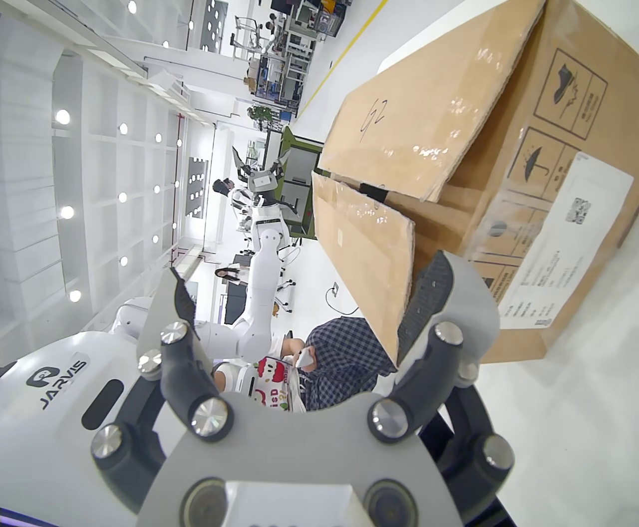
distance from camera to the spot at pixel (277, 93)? 17 ft
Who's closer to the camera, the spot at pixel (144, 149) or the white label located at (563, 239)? the white label located at (563, 239)
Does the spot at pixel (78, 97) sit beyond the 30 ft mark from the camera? no
